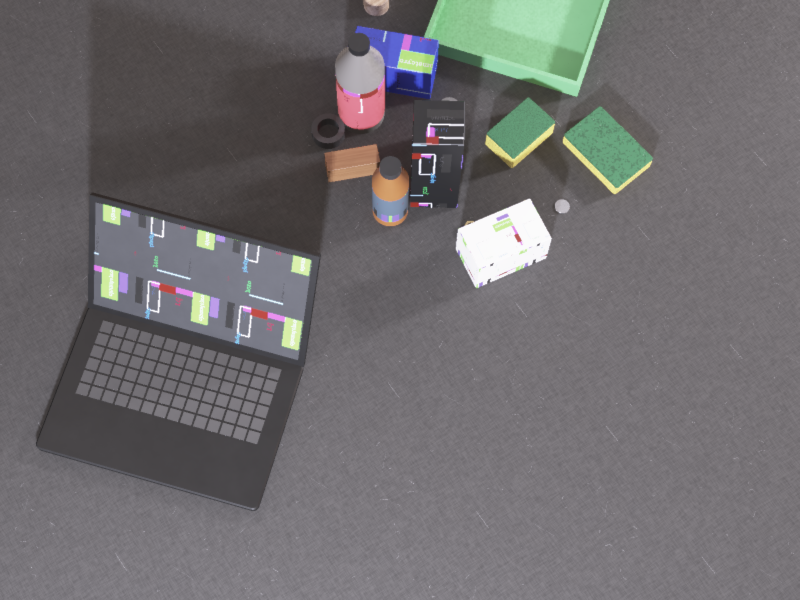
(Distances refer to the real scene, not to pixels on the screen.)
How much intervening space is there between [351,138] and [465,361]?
386mm

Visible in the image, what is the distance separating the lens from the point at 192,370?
1986 millimetres

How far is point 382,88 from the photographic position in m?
2.044

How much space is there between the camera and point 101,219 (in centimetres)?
191.5

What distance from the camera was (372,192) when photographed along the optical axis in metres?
2.016

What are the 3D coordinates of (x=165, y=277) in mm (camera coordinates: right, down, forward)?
(-320, -31, 1950)

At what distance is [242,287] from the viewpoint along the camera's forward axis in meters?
1.929

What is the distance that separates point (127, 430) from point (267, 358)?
215 millimetres

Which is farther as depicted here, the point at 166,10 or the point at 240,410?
the point at 166,10

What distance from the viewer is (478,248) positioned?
1.988 meters

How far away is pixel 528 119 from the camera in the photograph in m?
2.101

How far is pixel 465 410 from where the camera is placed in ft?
6.503

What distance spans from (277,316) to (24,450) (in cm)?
39.3

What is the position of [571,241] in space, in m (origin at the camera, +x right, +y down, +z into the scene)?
(0.249, -0.085, 2.073)

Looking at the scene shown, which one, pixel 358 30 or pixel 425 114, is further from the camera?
pixel 358 30

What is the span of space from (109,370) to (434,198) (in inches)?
20.50
